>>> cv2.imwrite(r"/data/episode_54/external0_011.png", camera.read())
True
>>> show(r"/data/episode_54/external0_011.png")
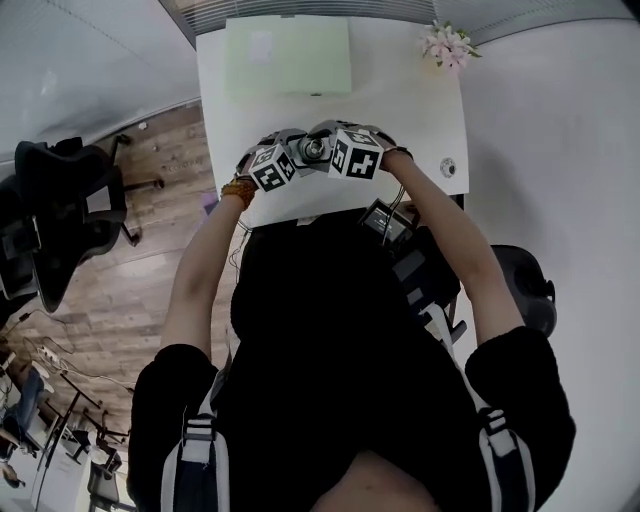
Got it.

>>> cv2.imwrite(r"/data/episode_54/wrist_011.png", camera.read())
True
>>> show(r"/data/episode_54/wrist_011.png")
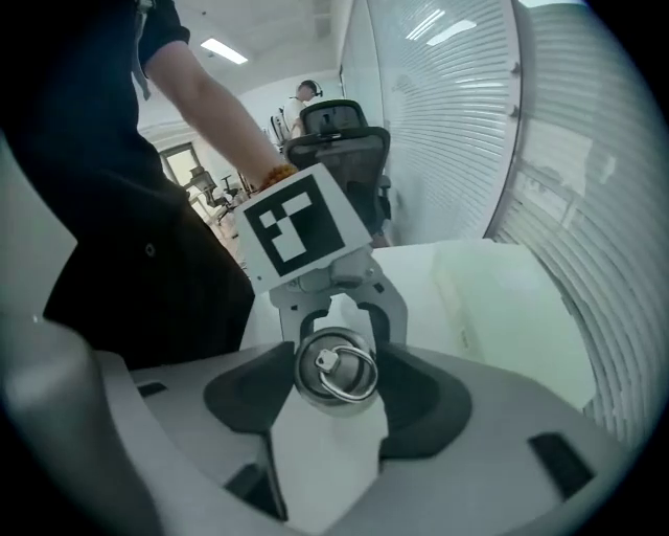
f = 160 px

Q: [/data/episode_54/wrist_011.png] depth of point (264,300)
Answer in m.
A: 0.296 m
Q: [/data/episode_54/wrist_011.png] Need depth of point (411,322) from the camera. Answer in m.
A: 0.220 m
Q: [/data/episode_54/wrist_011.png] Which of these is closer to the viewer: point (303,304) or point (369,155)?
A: point (303,304)
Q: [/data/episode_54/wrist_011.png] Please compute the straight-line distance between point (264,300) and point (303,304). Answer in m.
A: 0.194 m
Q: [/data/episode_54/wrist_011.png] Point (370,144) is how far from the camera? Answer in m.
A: 0.589 m
